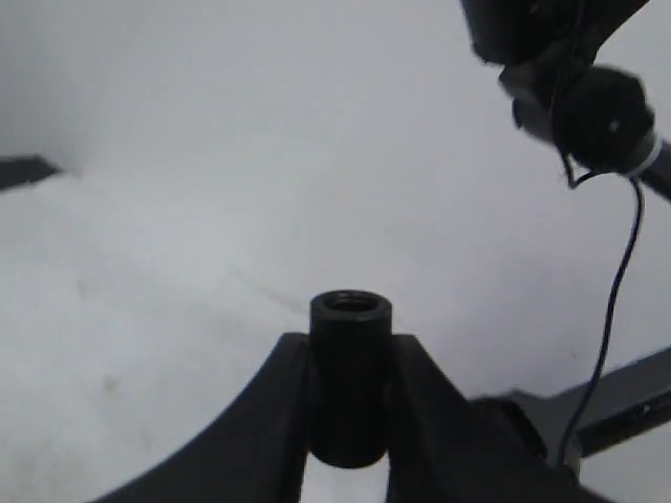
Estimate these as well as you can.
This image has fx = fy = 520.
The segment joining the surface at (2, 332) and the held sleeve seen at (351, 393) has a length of 45.7cm.
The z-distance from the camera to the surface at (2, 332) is 45.1cm.
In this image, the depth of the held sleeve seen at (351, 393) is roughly 10.3cm.
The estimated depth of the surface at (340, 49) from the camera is 63.7cm.
